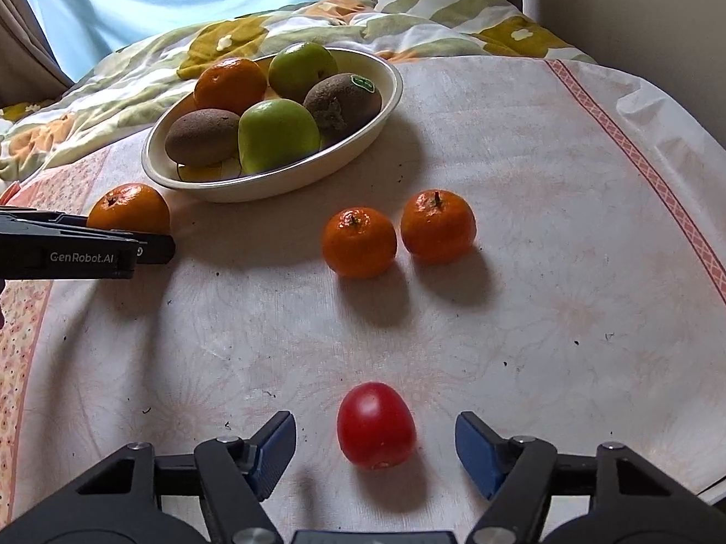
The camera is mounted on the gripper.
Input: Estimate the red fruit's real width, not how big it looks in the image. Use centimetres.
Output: 2.9
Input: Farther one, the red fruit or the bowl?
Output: bowl
